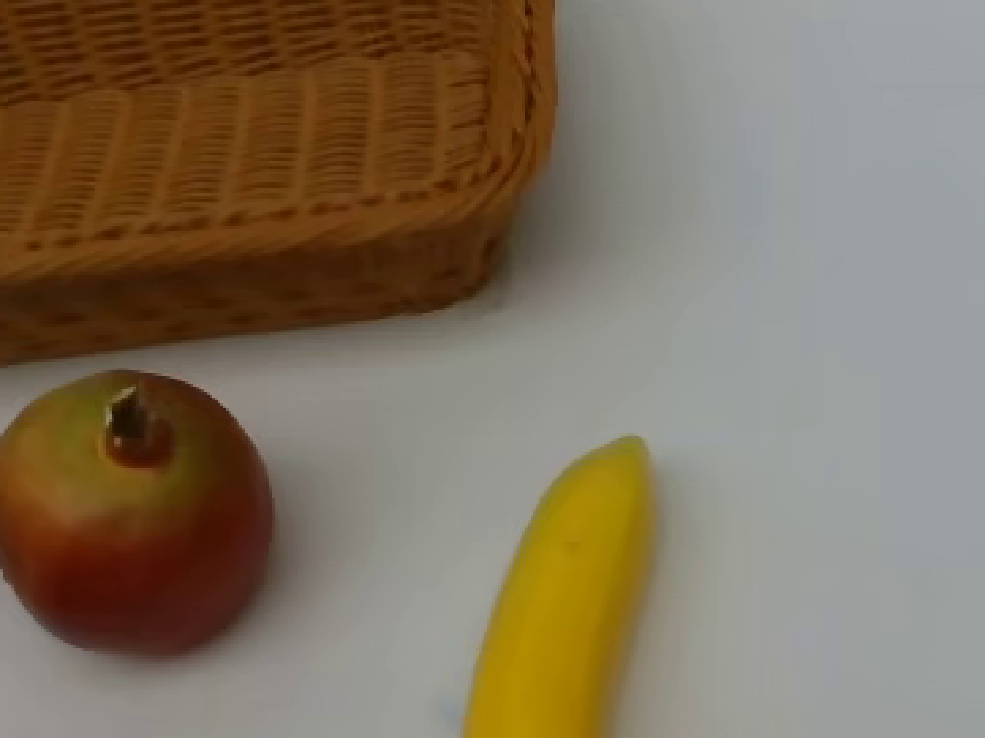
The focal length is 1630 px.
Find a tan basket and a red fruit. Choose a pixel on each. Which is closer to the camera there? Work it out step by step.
Tan basket: pixel (273, 113), depth ≈ 62.1 cm
Red fruit: pixel (126, 513), depth ≈ 41.1 cm
Depths: 41.1 < 62.1
Closer: red fruit
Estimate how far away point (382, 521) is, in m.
0.48
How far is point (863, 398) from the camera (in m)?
0.49
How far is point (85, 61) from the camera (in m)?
0.63
